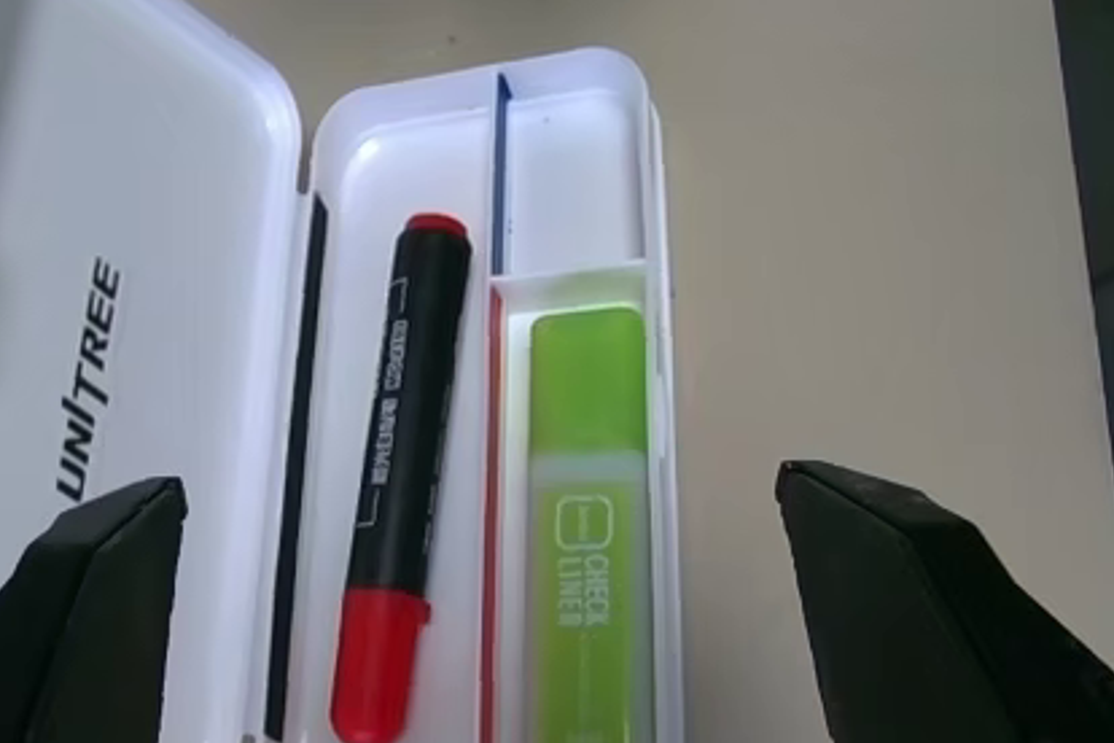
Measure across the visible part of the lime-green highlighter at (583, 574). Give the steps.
Physical span ≈ 2.6 cm
Opposite edges: (528, 574), (649, 574)
Span in pixels = 649 − 528 = 121 px
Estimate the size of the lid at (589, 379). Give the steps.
Physical span ≈ 2.6 cm
Opposite edges: (531, 379), (644, 379)
Span in pixels = 644 − 531 = 113 px
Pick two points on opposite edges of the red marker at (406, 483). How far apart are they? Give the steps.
Physical span ≈ 1.6 cm
Opposite edges: (365, 478), (437, 487)
Span in pixels = √((437 − 365)² + (487 − 478)²) = 73 px
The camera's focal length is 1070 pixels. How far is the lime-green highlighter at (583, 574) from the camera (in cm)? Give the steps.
Distance from the camera = focal length × physical span / span in pixels = 1070 × 2.6 / 121 = 23.0 cm
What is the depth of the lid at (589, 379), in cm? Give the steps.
Distance from the camera = focal length × physical span / span in pixels = 1070 × 2.6 / 113 = 24.6 cm
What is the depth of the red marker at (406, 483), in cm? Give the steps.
Distance from the camera = focal length × physical span / span in pixels = 1070 × 1.6 / 73 = 23.5 cm
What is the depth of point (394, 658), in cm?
23.3
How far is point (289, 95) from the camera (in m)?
0.285
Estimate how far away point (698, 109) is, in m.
0.269
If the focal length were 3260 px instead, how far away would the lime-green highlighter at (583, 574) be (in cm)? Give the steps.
Distance from the camera = focal length × physical span / span in pixels = 3260 × 2.6 / 121 = 70.0 cm
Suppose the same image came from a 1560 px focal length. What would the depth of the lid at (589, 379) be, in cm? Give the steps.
Distance from the camera = focal length × physical span / span in pixels = 1560 × 2.6 / 113 = 35.9 cm
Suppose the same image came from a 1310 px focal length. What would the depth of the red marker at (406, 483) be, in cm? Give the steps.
Distance from the camera = focal length × physical span / span in pixels = 1310 × 1.6 / 73 = 28.7 cm
